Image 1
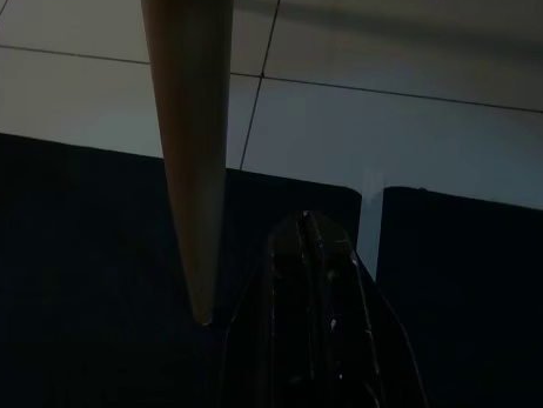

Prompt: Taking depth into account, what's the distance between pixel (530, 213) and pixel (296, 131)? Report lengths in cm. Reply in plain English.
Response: I get 40.1 centimetres.

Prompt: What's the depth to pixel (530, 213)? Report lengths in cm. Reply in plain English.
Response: About 75.7 centimetres from the camera.

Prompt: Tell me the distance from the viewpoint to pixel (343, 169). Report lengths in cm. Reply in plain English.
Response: Pixel (343, 169) sits about 80.2 centimetres away.

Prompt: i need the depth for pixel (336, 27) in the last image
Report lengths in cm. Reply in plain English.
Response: It's roughly 88.6 centimetres from the lens.

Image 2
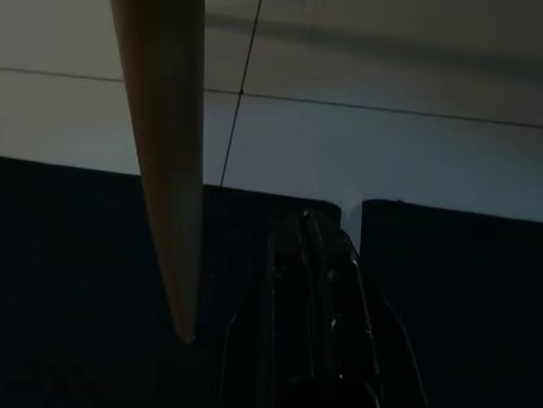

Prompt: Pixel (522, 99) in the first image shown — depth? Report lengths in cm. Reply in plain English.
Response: 82.6 centimetres or so.

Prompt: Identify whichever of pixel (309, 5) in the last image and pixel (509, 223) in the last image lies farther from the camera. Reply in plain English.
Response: I'd go with pixel (309, 5) in the last image.

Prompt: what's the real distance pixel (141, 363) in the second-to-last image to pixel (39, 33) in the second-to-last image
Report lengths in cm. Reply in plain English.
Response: roughly 68.3 centimetres

